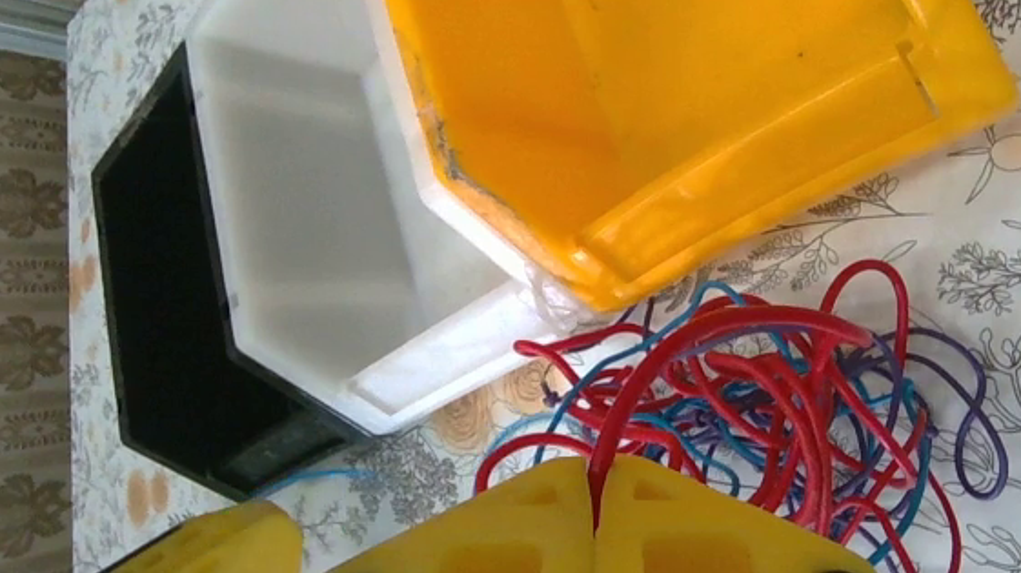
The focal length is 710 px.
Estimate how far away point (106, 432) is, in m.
0.544
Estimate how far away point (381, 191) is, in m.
0.320
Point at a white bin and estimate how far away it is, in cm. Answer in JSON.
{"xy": [308, 206], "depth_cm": 28.8}
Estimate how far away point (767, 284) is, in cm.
21.1
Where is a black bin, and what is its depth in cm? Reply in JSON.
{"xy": [162, 353], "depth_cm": 33.5}
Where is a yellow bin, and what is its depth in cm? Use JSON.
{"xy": [670, 26], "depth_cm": 23.3}
